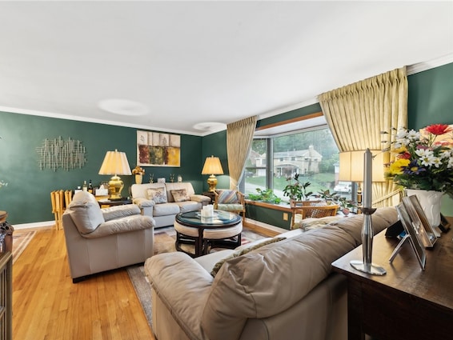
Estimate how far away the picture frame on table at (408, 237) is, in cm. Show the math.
Opposite edges: (400, 203), (392, 262)
Physical size ≈ 22.4 cm
Size in pixels = sqrt((400 - 392)^2 + (262 - 203)^2) = 60 px
Focal length ≈ 190 px
Depth = focal length * physical size / size in pixels = 190 * 22.4 / 60 = 70.9 cm
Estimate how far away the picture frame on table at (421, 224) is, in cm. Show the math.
Opposite edges: (408, 196), (432, 247)
Physical size ≈ 27.3 cm
Size in pixels = sqrt((432 - 408)^2 + (247 - 196)^2) = 56 px
Depth = focal length * physical size / size in pixels = 190 * 27.3 / 56 = 92.6 cm
